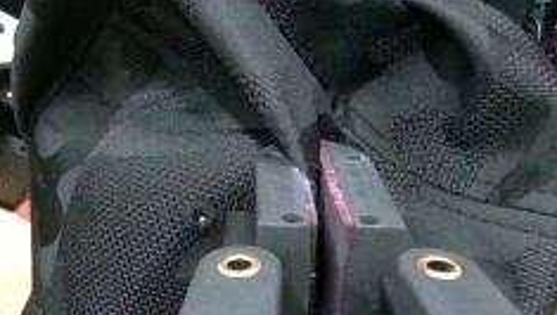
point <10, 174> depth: 226 millimeters
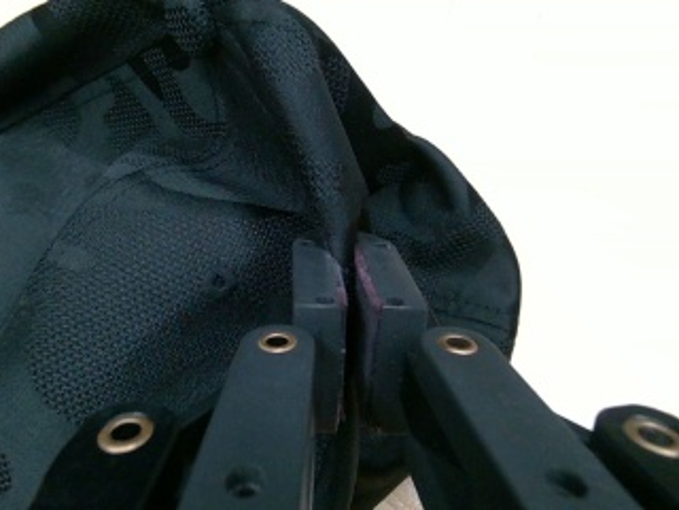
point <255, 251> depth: 113 millimeters
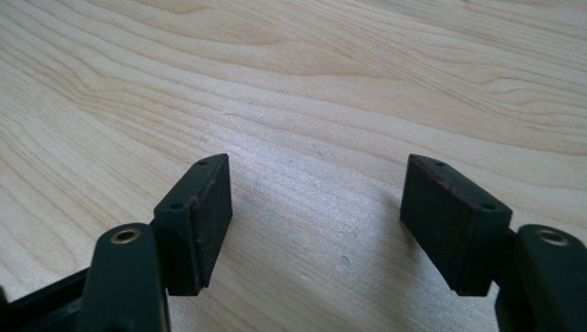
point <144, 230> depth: 62 millimeters
